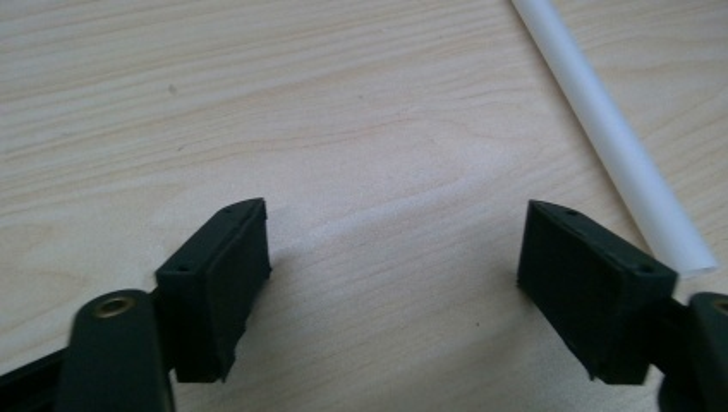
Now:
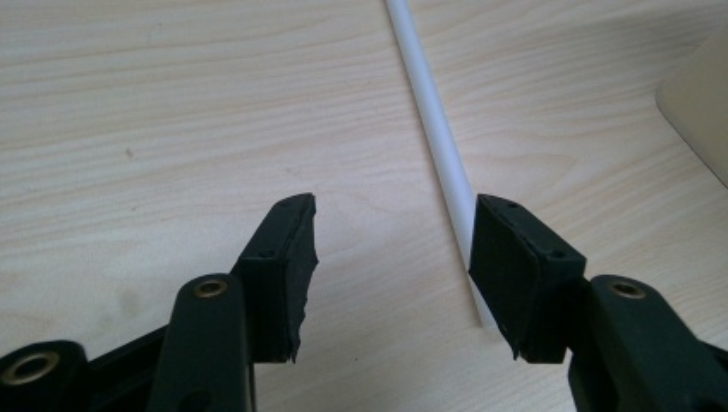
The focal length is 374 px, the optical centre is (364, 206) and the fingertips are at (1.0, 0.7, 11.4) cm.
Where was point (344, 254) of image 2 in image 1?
[443, 191]
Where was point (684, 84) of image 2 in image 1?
out of view
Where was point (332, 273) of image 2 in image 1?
[429, 215]
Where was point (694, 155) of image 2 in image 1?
out of view
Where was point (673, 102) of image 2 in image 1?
out of view
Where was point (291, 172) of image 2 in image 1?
[364, 99]
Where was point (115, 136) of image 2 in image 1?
[157, 73]
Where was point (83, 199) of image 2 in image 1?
[122, 142]
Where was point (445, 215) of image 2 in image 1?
[579, 137]
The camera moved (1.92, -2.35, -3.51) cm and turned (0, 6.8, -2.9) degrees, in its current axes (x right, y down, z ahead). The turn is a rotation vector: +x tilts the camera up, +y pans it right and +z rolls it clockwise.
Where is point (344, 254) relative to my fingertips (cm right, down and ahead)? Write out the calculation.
In image 1: (443, 191)
Lens distortion: small
Without the rotation = (443, 191) rotated by (0, -6.8, 2.9) degrees = (398, 194)
Parallax in y = 194 − 254 = -60 px
Pixels from centre = 194 − 206 = -12 px
Depth = (focal length × move down − pixels from centre × move ahead) ÷ parallax = (374 × (-2.35) − (-12) × (-3.51)) ÷ (-60) = (-878.9 − 42.12) ÷ (-60) = -921.02 ÷ (-60) = 15.4 cm
Right of the camera = (x − centre x) × depth ÷ focal length = (344 − 364) × 15.4 ÷ 374 = -0.8 cm
Down from the camera = (y − centre y) × depth ÷ focal length = (254 − 206) × 15.4 ÷ 374 = 2.0 cm
Offset = (right, down, depth) − fingertips = (-0.8, 2.0, 15.4) − (1.0, 0.7, 11.4) = (-1.8, 1.3, 4.0) cm
Would closing now pinch that exact spot? no
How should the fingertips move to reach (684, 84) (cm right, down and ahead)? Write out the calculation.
In image 1: out of view, so can't triangulate
Estimated depth ≈ 21.1 cm
Right of the camera ≈ 18.3 cm
Down from the camera ≈ -6.9 cm
Offset = (right, down, depth) − fingertips = (18.3, -6.9, 21.1) − (1.0, 0.7, 11.4) = (17.3, -7.6, 9.7) cm
Would closing now pinch that exact spot? no
